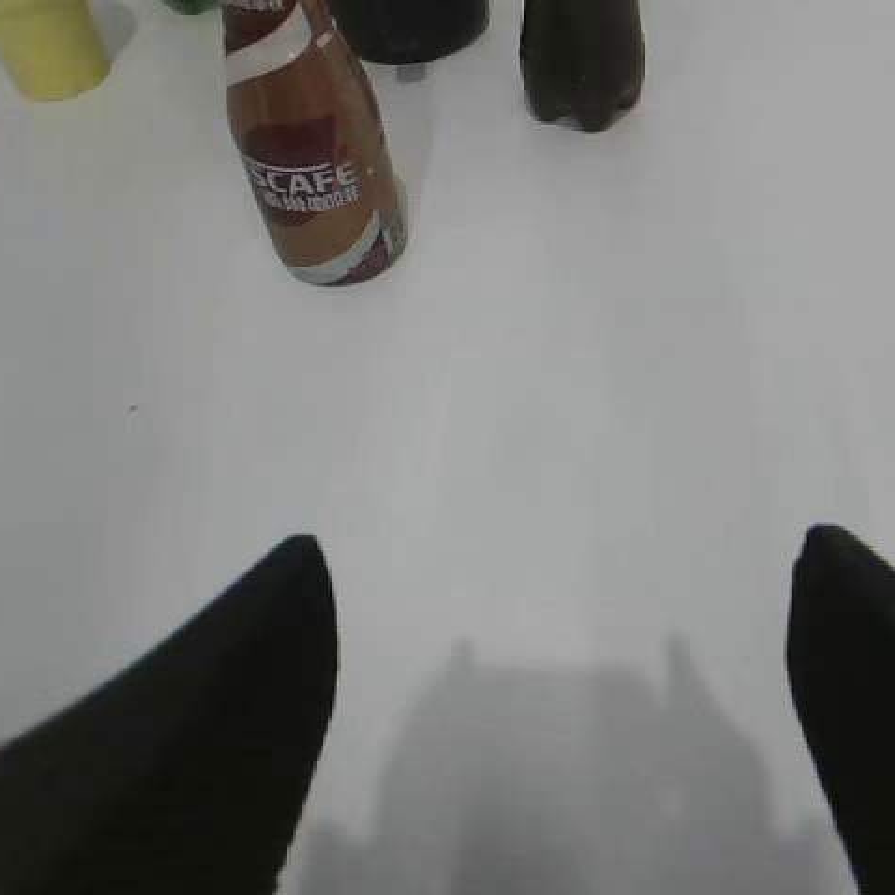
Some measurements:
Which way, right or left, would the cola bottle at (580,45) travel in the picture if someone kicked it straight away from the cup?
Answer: Right.
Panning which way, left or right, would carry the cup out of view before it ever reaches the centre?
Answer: Right.
